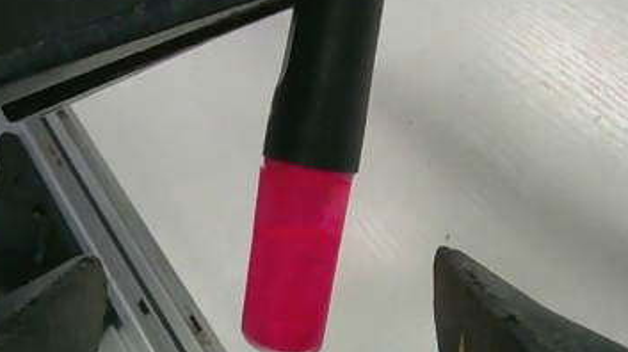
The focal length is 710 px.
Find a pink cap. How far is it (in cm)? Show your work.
Position in the image: (301, 200)
Endpoints: (251, 252), (335, 268)
Size in the image = sqrt((335 - 251)^2 + (268 - 252)^2) = 86 px
Actual size: about 1.4 cm
Distance from the camera = focal length * actual size / size in the image = 710 * 1.4 / 86 = 11.6 cm
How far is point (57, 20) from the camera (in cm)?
9.6
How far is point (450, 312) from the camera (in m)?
0.132
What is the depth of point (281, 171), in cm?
11.4
